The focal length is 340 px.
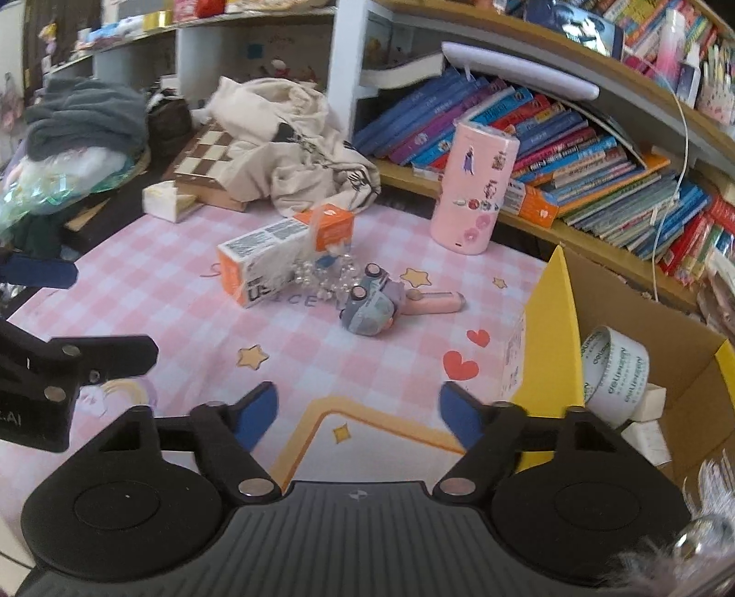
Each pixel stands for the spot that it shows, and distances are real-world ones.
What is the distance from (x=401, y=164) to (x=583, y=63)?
36.6 centimetres

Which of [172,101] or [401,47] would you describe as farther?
[401,47]

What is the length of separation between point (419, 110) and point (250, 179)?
0.298 meters

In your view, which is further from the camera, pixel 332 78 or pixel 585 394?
pixel 332 78

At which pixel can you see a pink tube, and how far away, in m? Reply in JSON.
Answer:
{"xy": [432, 301], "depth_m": 0.337}

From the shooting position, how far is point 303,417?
0.793ft

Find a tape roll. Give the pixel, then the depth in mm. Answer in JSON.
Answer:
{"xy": [616, 372], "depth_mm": 204}

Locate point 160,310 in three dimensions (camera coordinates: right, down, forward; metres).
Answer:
(-0.192, 0.003, 0.299)

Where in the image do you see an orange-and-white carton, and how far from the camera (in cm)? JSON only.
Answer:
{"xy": [280, 253], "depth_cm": 31.1}

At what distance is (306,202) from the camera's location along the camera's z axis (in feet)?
1.491

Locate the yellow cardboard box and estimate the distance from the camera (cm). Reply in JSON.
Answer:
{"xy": [551, 331], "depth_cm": 20.0}

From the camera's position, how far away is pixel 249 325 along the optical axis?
0.301m

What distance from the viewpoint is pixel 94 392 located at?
0.220 meters

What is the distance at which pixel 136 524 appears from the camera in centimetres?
3.8

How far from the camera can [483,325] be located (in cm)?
34.1

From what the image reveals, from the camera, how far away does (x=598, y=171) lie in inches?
16.74

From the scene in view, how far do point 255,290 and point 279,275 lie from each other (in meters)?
0.027

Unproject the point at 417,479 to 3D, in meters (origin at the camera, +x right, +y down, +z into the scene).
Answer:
(0.043, 0.119, 0.215)

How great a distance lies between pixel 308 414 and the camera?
0.244m

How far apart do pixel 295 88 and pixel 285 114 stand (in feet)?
0.247

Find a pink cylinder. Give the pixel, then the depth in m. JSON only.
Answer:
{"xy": [476, 184], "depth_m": 0.379}

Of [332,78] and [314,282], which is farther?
[332,78]
